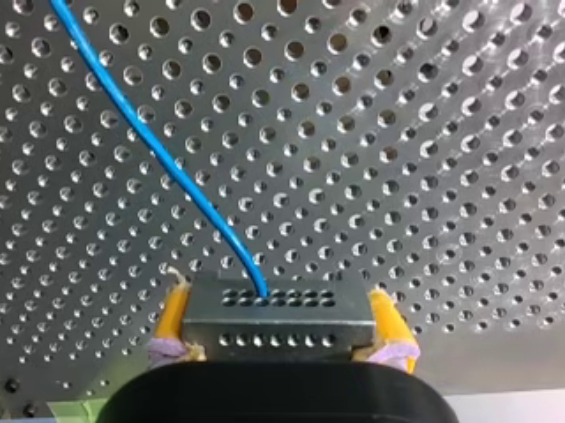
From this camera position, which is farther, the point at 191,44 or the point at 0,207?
the point at 0,207

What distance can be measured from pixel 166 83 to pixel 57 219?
113 millimetres

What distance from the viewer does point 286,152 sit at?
0.28 metres

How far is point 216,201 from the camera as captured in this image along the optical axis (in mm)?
300

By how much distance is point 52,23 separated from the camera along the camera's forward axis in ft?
0.82

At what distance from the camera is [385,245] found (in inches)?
12.19

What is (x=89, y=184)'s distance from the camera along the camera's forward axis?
298 millimetres

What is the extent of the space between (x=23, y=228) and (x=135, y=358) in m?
0.12

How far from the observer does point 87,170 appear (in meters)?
0.29

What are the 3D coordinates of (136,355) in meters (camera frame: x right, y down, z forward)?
(-0.104, 0.103, 0.375)

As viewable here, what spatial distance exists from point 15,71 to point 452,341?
30.1 cm

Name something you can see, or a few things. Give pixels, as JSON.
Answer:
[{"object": "blue cable", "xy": [165, 159]}]

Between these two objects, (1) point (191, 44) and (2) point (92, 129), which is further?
(2) point (92, 129)

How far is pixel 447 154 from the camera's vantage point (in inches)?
10.86

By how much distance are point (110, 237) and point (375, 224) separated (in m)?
0.16

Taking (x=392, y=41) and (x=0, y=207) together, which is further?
(x=0, y=207)

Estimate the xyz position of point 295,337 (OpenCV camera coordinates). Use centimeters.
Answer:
(0.3, 2.8, 11.8)

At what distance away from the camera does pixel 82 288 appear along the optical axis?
1.122 ft
